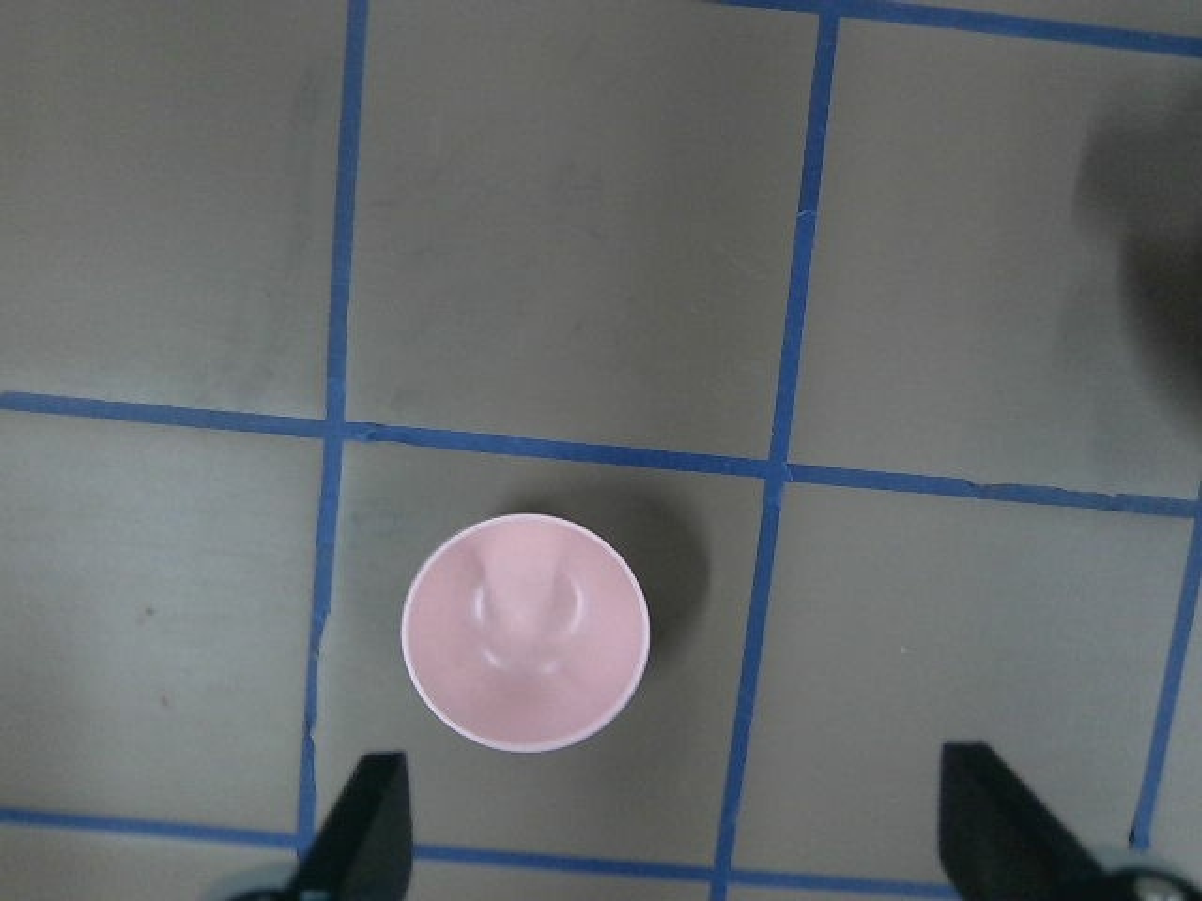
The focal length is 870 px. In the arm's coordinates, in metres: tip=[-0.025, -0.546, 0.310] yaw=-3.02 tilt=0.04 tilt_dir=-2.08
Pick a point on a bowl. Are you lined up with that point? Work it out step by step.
Bowl: at (528, 633)
Going straight down, the gripper lands at: (618, 520)
Offset right in the picture ~ -0.050 m
Offset up in the picture ~ -0.060 m
Picture right, in the arm's axes = (cos(yaw), sin(yaw)) = (cos(-3.02), sin(-3.02)) = (-0.993, -0.121)
Picture up, in the arm's axes = (-sin(yaw), cos(yaw)) = (0.121, -0.993)
Move = offset right * picture right + offset up * picture up = -0.050 * (-0.993, -0.121) + (-0.060) * (0.121, -0.993) = (0.042, 0.066) m
Target = tip + move = (-0.025, -0.546) + (0.042, 0.066) = (0.017, -0.480) m
Length of the move = sqrt(0.042**2 + 0.066**2) = 0.078 m
Lined up (within 0.02 m)? 0.078 >= 0.02, so no
